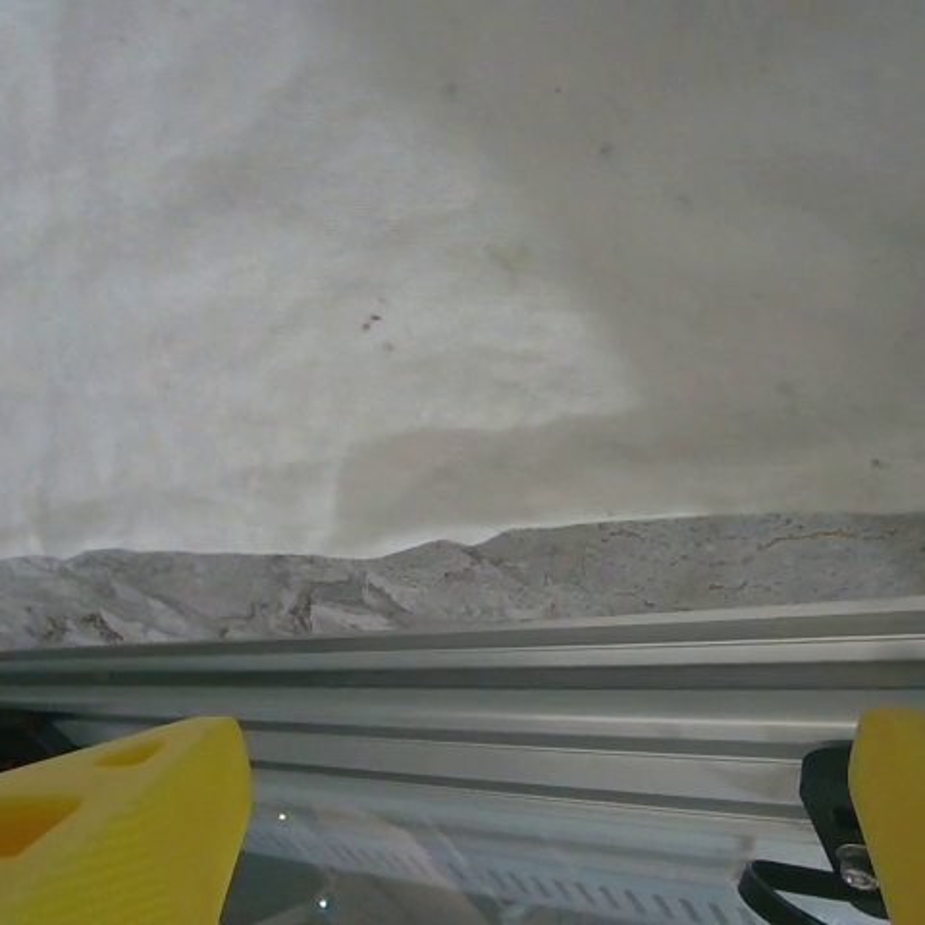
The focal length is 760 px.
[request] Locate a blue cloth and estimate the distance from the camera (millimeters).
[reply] I can't tell, because I don't see any blue cloth.
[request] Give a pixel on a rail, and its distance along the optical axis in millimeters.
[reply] column 559, row 665, 216 mm
